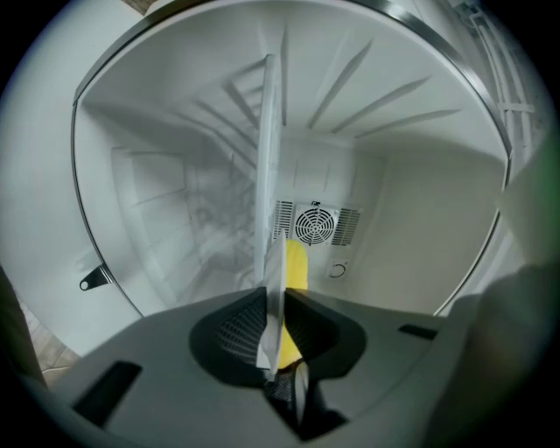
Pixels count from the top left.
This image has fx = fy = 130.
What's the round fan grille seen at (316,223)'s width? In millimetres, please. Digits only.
81

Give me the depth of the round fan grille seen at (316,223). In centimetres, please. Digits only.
25.4

